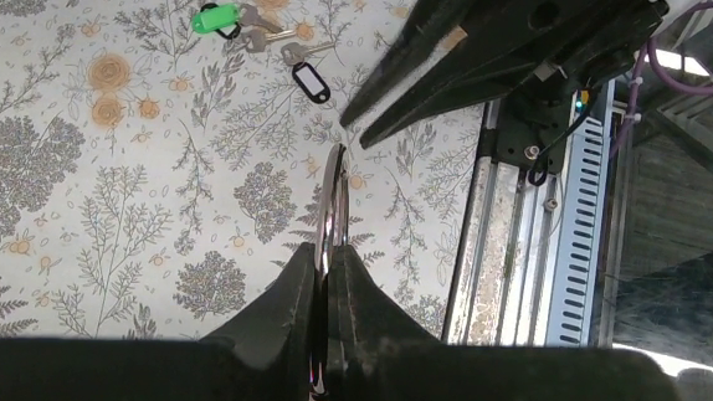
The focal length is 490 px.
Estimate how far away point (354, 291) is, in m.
0.101
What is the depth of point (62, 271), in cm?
41.6
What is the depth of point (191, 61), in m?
0.475
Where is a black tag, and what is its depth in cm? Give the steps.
Location: (306, 75)
Edge pixels: (297, 64), (325, 101)
Size in the image = √((325 − 297)² + (101 − 64)²) = 46 px
Real size ≈ 4.7 cm
Distance = focal length × real size / size in the image = 490 × 4.7 / 46 = 50.1 cm
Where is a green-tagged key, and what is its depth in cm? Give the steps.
Location: (225, 15)
Edge pixels: (193, 25), (239, 10)
Size in the image = √((239 − 193)² + (25 − 10)²) = 48 px
Real size ≈ 4.9 cm
Distance = focal length × real size / size in the image = 490 × 4.9 / 48 = 50.0 cm
